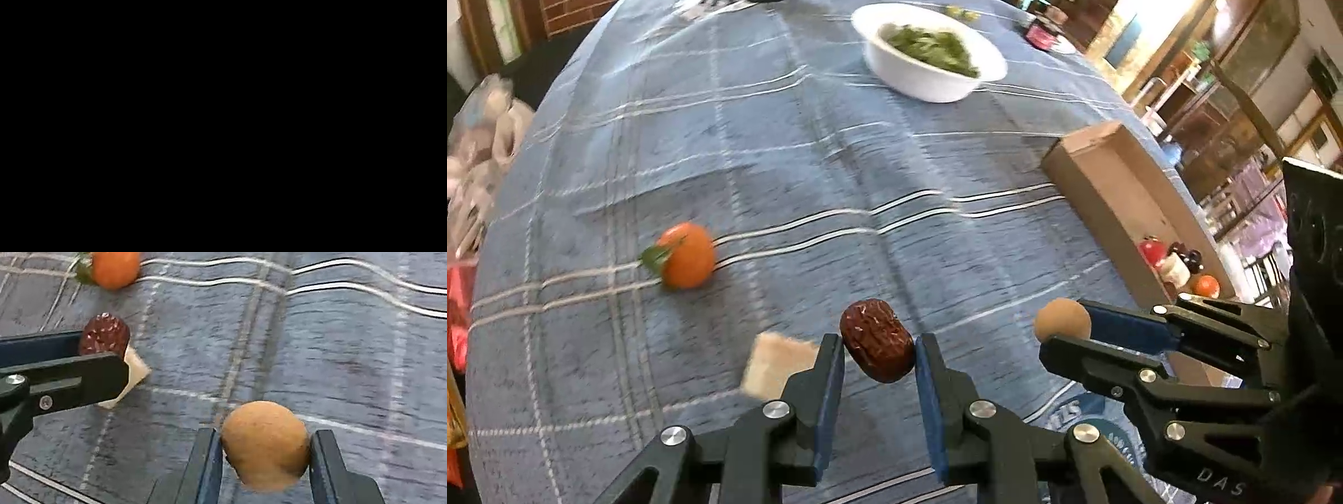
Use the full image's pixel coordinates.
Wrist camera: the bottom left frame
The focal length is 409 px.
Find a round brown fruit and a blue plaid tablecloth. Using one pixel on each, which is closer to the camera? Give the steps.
Round brown fruit: at (266, 454), depth ≈ 11.3 cm
Blue plaid tablecloth: at (384, 344), depth ≈ 19.6 cm
Compare the depths: 11.3 < 19.6
Answer: round brown fruit
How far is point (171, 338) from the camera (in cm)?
23.1
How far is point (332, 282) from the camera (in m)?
0.22
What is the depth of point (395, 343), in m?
0.20
